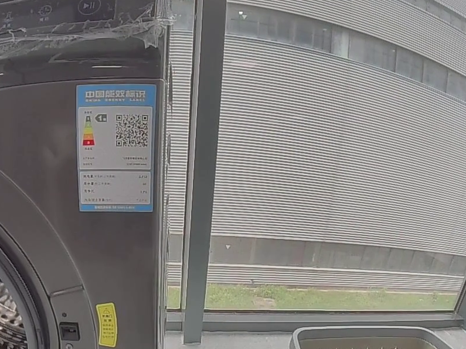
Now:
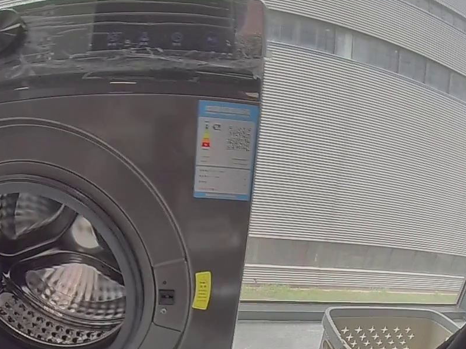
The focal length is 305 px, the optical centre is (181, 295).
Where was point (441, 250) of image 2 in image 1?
[441, 250]
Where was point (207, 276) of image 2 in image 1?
[110, 308]
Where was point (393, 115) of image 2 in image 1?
[382, 107]
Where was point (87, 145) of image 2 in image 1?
out of view
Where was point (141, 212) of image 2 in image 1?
[25, 232]
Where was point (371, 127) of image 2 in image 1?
[359, 121]
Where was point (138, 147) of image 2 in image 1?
[10, 153]
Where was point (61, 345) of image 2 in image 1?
out of view
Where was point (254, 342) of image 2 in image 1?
out of view
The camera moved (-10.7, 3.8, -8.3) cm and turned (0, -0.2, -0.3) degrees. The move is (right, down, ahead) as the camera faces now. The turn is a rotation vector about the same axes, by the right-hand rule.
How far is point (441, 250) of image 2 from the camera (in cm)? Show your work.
In image 1: (441, 250)
Lens distortion: too large to triangulate
Estimated depth ~ 127.5 cm
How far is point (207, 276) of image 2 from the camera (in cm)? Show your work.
In image 1: (110, 308)
Lens distortion: small
Corrected for the turn = (110, 308) rotated by (0, 0.2, 0.3) degrees = (111, 308)
Disparity in x = 111 - 207 = -96 px
Pixels from centre = 111 - 181 = -70 px
Depth = (focal length * move right - pixels from centre * move ahead) / disparity = (305 * (-10.7) - (-70) * (-8.3)) / (-96) = (-3263.5 - 581) / (-96) = -3844.5 / (-96) = 40.0 cm
